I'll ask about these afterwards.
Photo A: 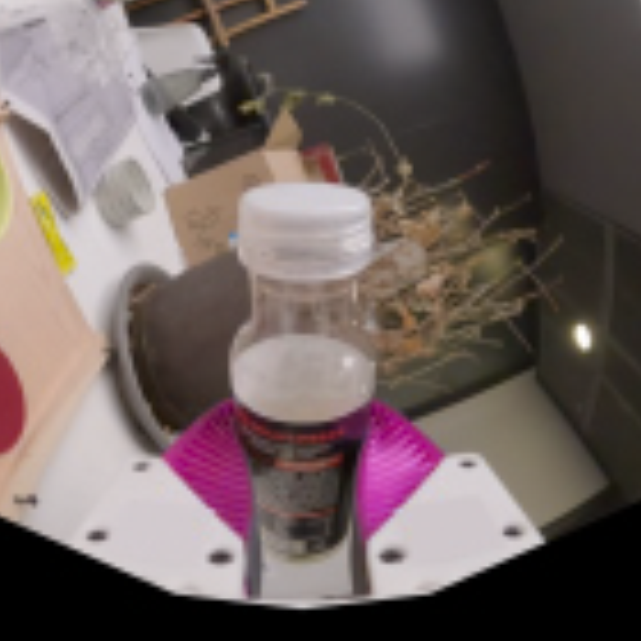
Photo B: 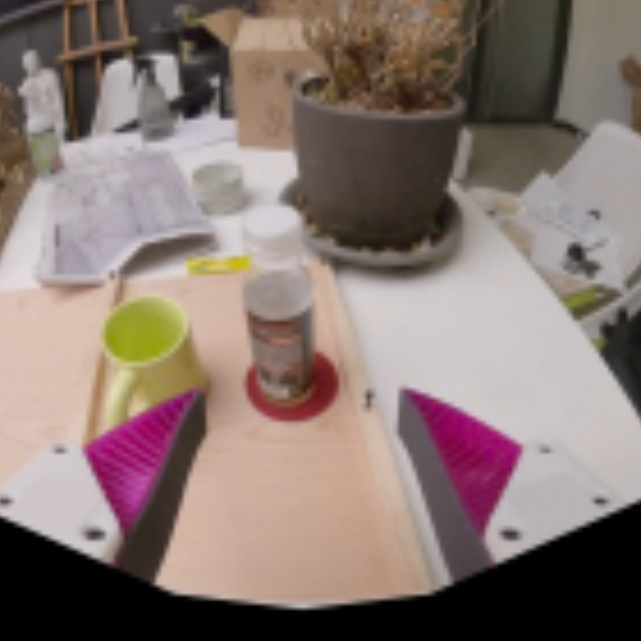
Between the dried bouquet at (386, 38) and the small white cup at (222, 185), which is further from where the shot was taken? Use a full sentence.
Comparing how far the small white cup at (222, 185) and the dried bouquet at (386, 38) are from the camera, the farther is the small white cup.
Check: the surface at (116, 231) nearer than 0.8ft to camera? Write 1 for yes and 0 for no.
0
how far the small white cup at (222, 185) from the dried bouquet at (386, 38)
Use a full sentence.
Between the small white cup at (222, 185) and the dried bouquet at (386, 38), the distance is 1ft.
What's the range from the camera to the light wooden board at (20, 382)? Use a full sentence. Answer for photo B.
The depth of the light wooden board at (20, 382) is 1ft.
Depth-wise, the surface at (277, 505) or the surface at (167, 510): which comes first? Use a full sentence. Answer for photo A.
Comparing how far the surface at (277, 505) and the surface at (167, 510) are from the camera, the nearer is the surface at (167, 510).
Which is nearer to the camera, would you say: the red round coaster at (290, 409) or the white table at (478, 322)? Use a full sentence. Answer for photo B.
Of the red round coaster at (290, 409) and the white table at (478, 322), the lower depth value goes to the red round coaster.
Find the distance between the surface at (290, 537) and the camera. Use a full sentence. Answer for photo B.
The surface at (290, 537) has a depth from the camera of 1ft.
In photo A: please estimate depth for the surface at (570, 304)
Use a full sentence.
From the look of it, the surface at (570, 304) is 9ft from the camera.
